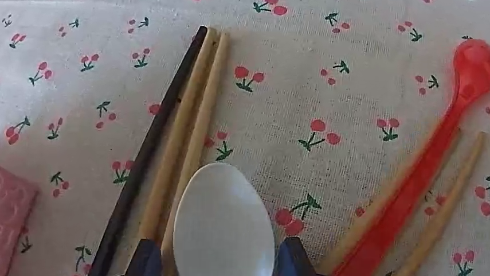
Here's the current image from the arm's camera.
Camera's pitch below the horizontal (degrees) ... 68
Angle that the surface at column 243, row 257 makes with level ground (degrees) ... 4
